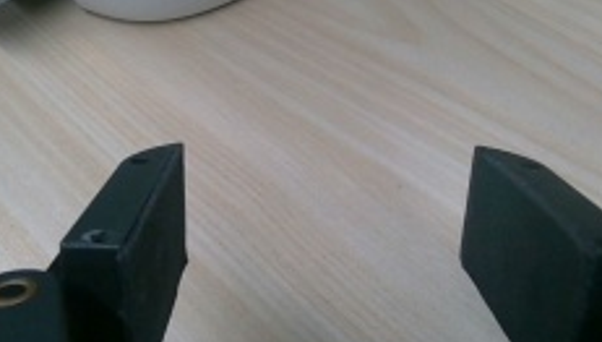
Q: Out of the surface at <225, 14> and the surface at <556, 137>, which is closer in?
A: surface at <556, 137>
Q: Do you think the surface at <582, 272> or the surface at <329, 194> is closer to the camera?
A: surface at <582, 272>
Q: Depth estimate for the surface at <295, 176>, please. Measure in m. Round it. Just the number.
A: 0.16
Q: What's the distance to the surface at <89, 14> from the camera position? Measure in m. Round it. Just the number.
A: 0.20
